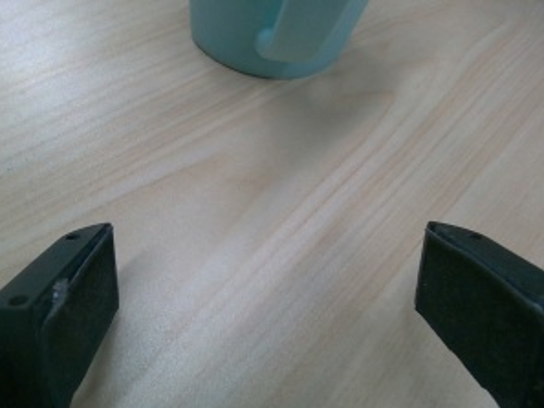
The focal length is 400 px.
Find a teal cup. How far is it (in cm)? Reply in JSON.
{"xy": [275, 39], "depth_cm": 11.8}
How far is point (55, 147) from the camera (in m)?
0.13
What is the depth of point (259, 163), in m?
0.14
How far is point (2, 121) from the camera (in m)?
0.13
